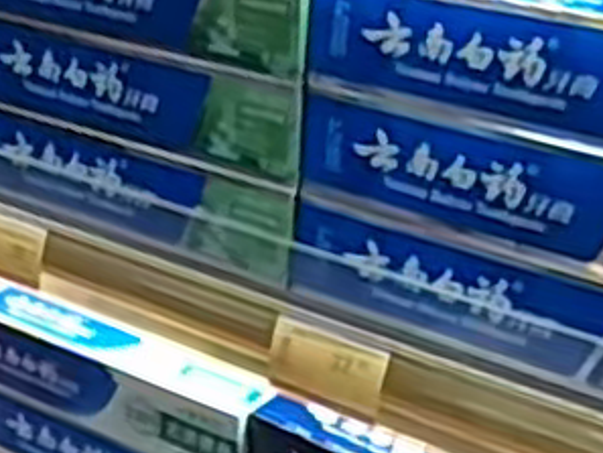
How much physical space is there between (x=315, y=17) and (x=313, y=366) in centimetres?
17.6

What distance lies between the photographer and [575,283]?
0.570 m

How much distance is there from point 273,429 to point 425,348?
5.39 inches

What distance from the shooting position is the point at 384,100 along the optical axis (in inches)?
23.62

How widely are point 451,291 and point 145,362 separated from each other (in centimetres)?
23.6

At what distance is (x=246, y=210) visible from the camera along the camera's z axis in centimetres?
66.5

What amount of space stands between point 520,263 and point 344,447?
16.2 cm

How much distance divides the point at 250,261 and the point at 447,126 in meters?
0.143

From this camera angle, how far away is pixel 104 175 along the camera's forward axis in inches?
28.43

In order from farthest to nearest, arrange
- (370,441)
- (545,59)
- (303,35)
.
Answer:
1. (370,441)
2. (303,35)
3. (545,59)

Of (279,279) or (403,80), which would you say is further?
(279,279)

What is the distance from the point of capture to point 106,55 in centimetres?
69.0

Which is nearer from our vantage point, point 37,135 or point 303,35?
point 303,35

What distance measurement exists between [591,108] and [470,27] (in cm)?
6.6

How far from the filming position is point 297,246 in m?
0.650

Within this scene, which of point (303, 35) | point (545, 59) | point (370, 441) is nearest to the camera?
point (545, 59)

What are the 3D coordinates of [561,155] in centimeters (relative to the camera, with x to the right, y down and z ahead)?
(11.1, -3.0, 55.3)

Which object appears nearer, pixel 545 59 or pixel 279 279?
pixel 545 59

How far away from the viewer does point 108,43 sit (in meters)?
0.684

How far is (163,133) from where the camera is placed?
0.680 m

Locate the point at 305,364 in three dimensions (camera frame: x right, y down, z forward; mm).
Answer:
(2, 71, 644)

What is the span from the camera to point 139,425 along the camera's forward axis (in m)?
0.759

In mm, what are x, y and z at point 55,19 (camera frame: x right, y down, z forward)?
(-138, -117, 700)
